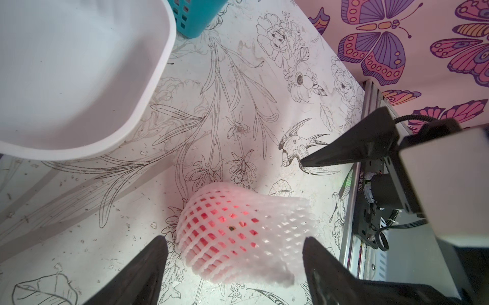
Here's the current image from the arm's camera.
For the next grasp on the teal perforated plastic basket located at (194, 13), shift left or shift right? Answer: Left.
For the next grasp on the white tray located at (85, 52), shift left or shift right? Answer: Left.
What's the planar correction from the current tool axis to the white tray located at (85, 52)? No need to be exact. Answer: Left: 15 cm, up: 9 cm.
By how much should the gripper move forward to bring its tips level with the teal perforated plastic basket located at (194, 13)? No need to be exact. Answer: 16 cm.
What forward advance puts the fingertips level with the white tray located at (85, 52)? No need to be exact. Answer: 13 cm.
